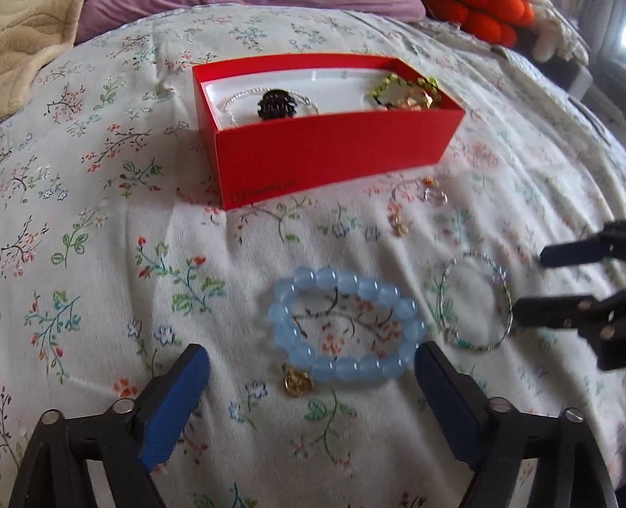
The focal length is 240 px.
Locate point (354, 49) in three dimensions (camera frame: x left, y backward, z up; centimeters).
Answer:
(-5.5, -30.4, 28.5)

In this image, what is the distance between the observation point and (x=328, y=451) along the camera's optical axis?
0.102 m

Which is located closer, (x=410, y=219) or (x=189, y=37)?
(x=410, y=219)

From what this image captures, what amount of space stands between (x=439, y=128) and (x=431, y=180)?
4.3cm

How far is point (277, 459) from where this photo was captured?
9.7cm

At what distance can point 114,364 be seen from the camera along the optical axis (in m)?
0.102

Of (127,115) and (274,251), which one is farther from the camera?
(127,115)

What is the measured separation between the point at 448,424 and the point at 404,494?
5.6cm

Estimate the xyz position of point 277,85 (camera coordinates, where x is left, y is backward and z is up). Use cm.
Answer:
(2.6, -18.0, 12.9)

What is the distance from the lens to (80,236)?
128mm

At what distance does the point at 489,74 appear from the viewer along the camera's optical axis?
13.85 inches

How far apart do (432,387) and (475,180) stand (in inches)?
7.49

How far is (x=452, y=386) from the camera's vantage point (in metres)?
0.078

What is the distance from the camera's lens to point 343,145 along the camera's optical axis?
0.158 meters

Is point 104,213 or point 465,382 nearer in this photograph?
point 465,382

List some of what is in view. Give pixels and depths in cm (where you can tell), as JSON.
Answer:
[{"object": "blue bead bracelet", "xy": [344, 326]}, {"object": "red box", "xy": [337, 151], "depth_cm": 16.0}]

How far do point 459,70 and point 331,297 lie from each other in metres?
0.450

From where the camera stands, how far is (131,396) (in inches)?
3.84
